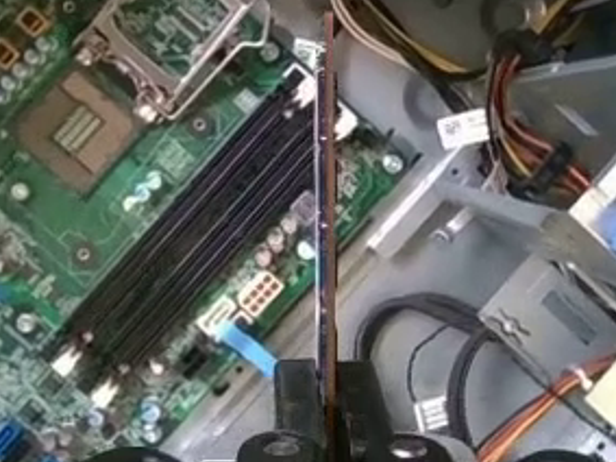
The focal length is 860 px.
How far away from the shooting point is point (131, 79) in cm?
35.9

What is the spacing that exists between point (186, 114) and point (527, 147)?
0.474 feet

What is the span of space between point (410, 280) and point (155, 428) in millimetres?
131

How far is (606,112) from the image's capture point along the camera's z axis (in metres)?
0.291

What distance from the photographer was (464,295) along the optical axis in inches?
15.72

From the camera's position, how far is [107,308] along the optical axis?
1.200 feet

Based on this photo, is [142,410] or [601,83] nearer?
[601,83]

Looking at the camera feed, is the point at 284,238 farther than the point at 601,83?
Yes

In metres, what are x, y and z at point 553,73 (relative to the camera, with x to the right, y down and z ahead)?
(0.085, -0.055, 0.300)

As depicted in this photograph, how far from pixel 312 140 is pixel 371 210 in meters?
0.041

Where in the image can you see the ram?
[327, 203]

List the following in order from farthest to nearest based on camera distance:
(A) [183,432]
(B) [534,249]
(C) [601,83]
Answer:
(A) [183,432] > (B) [534,249] > (C) [601,83]

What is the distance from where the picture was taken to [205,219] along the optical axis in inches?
14.35

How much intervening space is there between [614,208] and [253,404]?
21.4 centimetres

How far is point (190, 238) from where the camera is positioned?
1.198 ft

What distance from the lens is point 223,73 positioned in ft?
1.195

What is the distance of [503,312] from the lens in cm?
34.3

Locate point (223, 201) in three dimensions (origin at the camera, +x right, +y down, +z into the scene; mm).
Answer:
(-36, -13, 364)
